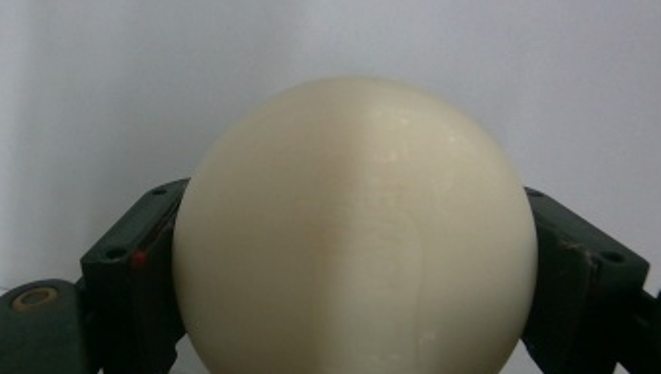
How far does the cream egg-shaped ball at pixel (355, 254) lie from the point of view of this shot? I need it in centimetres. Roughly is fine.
Depth: 7cm.
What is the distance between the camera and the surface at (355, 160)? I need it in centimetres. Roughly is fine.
7cm.
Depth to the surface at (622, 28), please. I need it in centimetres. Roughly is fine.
Depth: 12cm.
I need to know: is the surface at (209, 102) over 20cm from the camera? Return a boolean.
false
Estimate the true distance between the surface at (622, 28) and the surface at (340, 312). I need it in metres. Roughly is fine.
Looks like 0.11m.
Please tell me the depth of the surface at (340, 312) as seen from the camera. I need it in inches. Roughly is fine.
It's about 3in away.
